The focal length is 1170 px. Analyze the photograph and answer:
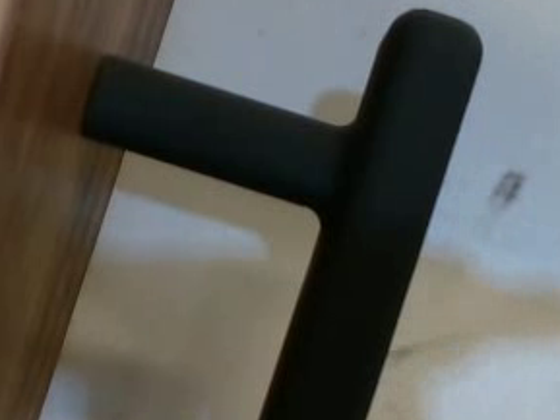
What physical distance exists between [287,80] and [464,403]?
7.6 centimetres

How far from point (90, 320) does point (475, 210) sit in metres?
0.083

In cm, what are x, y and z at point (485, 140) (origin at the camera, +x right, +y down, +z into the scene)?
(4.2, -1.4, 24.5)

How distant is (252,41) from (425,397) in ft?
0.271

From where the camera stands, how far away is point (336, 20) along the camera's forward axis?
0.811 feet

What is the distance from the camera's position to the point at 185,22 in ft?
0.811

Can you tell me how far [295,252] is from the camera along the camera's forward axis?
0.244 meters

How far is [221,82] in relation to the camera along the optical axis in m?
0.246

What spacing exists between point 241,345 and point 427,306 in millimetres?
39

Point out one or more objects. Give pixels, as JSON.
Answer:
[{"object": "black handle", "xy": [351, 297]}]

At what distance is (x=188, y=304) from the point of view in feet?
0.796

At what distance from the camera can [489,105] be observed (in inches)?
9.68

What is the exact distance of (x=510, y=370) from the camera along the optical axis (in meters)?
0.241

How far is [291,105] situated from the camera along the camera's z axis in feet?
0.806

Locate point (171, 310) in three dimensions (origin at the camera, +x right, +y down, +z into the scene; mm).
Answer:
(-23, 21, 242)
